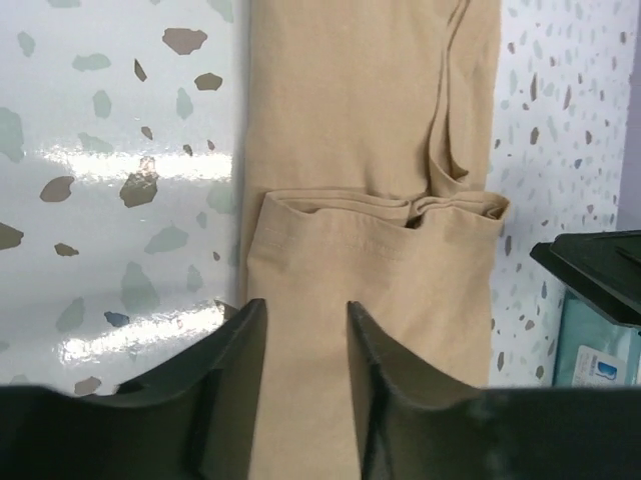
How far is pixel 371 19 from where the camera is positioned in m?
0.239

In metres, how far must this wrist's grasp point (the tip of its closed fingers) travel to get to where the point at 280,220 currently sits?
0.065

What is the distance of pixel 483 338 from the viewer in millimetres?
366

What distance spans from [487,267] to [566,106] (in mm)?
217

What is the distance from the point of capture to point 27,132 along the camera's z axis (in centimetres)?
15.2

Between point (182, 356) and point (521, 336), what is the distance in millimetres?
411

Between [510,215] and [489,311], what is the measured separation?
0.095 meters

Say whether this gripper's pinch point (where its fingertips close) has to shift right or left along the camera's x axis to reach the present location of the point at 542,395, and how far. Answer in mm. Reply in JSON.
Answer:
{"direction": "right", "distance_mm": 27}

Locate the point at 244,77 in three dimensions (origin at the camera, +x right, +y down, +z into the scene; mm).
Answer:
(-43, -86, 202)

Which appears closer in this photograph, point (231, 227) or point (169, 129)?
point (169, 129)

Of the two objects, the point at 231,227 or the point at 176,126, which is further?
the point at 231,227

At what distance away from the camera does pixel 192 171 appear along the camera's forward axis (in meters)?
0.191

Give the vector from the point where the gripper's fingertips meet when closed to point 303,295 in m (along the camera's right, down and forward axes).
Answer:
(-0.006, 0.007, 0.088)

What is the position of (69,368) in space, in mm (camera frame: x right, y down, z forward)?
(-113, 55, 169)

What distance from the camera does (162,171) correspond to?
183 millimetres

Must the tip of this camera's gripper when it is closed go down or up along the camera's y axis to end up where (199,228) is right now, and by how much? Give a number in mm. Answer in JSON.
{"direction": "up", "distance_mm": 32}

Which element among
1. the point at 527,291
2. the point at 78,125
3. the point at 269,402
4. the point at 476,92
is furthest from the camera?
the point at 527,291

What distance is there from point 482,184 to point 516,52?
13.2cm

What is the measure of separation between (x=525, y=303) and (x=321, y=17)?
34.7 centimetres

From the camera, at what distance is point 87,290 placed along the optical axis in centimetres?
17.0

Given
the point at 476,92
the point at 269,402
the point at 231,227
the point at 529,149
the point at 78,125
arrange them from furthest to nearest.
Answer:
the point at 529,149
the point at 476,92
the point at 269,402
the point at 231,227
the point at 78,125

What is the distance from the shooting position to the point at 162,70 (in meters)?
0.178

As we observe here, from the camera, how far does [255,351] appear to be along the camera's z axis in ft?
0.399

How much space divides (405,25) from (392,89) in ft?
0.150

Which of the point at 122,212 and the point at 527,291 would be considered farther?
the point at 527,291

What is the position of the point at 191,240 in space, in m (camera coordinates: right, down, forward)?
(-0.068, -0.001, 0.195)

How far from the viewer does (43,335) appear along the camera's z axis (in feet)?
0.533
